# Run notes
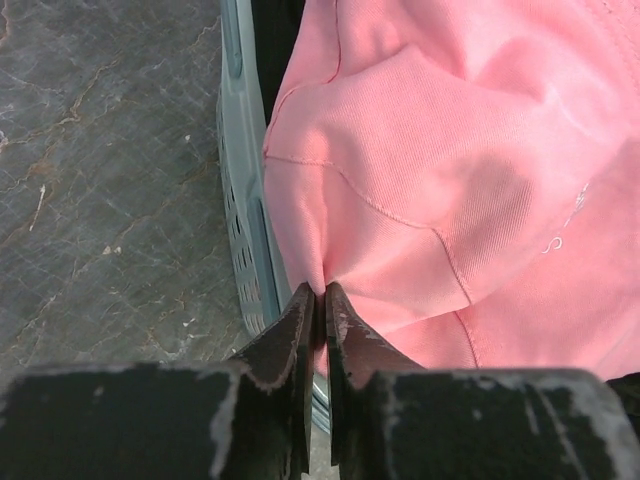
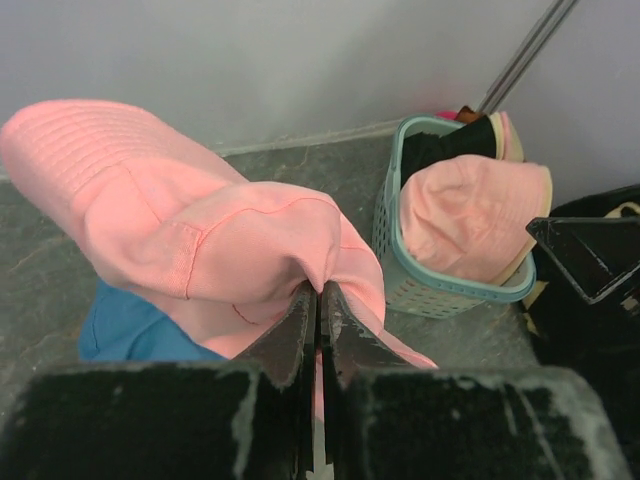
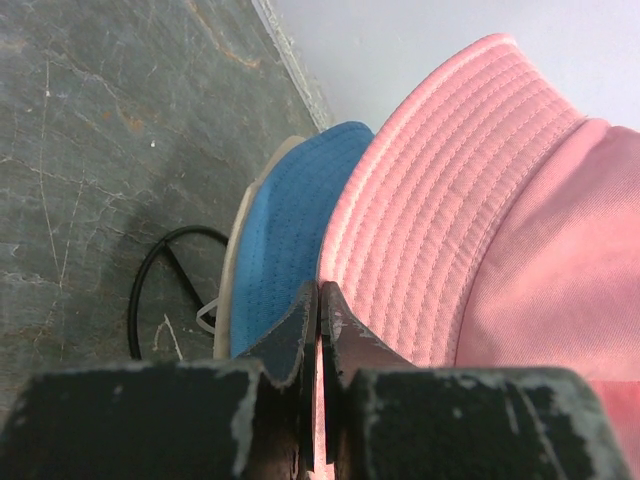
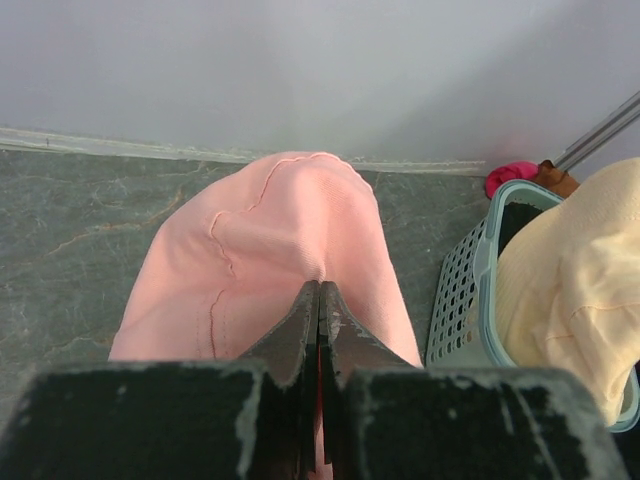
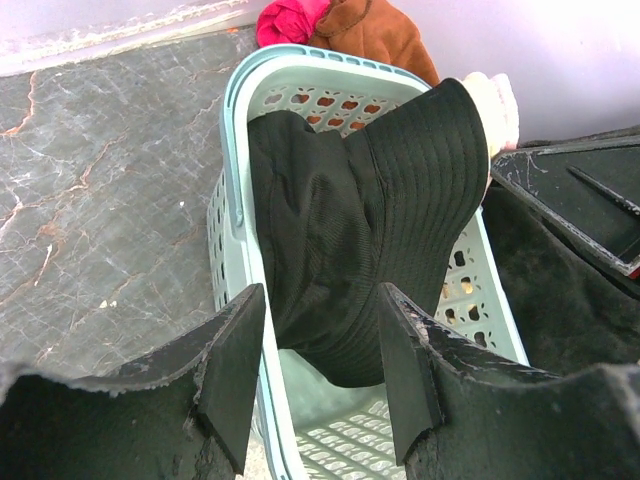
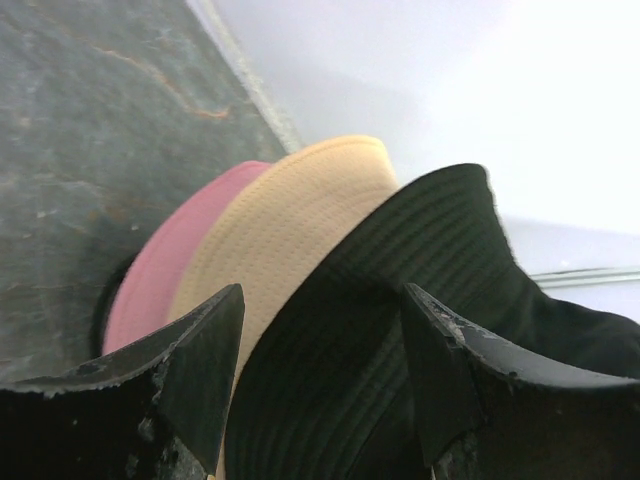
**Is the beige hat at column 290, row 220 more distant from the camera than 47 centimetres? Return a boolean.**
false

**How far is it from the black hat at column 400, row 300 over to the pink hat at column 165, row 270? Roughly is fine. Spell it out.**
fourteen centimetres

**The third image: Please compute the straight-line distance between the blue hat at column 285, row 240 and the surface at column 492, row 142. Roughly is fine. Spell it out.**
eleven centimetres

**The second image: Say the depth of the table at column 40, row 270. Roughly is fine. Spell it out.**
fifty-three centimetres

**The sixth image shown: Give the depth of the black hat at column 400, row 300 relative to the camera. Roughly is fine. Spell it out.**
fourteen centimetres

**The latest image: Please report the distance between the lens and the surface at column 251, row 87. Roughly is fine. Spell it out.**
fifty-one centimetres

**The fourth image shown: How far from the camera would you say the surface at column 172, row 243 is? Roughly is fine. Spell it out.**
seventeen centimetres

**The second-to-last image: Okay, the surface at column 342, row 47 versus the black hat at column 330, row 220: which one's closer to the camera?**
the black hat at column 330, row 220

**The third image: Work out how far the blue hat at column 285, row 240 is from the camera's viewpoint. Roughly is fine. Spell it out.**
sixteen centimetres

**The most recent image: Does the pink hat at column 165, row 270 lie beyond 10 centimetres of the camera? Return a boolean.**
true

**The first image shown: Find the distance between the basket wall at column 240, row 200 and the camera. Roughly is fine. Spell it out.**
eighteen centimetres

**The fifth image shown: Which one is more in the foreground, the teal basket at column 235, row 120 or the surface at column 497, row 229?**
the teal basket at column 235, row 120

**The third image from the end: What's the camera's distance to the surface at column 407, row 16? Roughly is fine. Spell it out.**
forty-five centimetres

